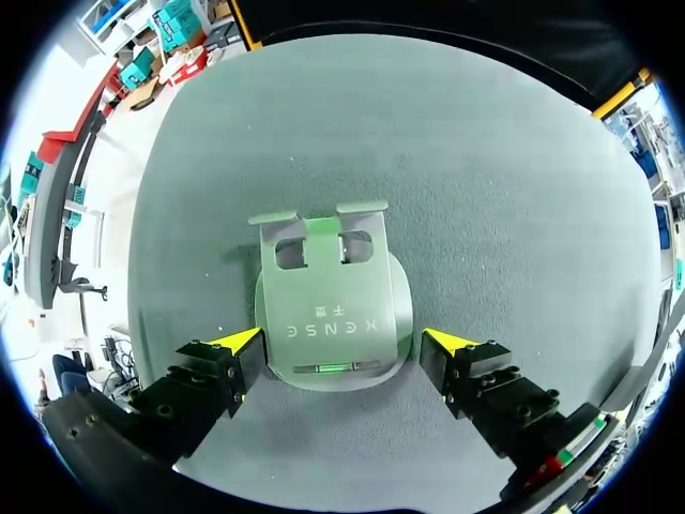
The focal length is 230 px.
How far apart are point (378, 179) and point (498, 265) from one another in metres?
0.091

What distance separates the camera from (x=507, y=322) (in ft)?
0.365

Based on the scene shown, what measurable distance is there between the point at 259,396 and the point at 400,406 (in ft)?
0.277

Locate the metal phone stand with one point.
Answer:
(332, 311)

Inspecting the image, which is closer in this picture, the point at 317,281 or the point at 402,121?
the point at 317,281

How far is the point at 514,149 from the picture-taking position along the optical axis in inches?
4.96

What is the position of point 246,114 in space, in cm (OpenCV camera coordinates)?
(-7.2, -10.1, 13.3)

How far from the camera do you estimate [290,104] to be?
13.3 cm

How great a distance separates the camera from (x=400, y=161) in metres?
0.125

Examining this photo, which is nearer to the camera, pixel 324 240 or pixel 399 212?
pixel 324 240

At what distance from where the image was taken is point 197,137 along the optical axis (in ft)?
0.432

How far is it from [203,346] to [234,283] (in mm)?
52

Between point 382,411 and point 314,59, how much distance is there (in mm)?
264

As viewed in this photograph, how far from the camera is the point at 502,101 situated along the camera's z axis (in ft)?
0.436

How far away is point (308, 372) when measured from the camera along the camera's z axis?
0.094 metres

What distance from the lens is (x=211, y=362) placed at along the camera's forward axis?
0.198 feet

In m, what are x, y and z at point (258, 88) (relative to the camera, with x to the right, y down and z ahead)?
(-0.069, -0.130, 0.136)
